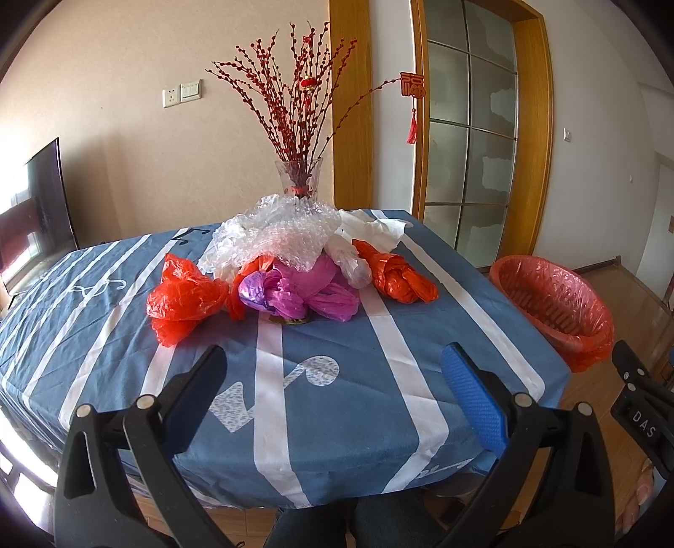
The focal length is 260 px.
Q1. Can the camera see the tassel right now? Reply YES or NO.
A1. YES

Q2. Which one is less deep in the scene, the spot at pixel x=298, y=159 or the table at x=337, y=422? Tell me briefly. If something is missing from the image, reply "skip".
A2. The table at x=337, y=422 is the nearer one.

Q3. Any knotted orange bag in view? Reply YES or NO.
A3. YES

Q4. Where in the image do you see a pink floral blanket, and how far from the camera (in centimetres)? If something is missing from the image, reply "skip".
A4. skip

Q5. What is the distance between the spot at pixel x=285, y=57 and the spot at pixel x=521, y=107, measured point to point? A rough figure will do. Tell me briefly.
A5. My estimate is 152 cm.

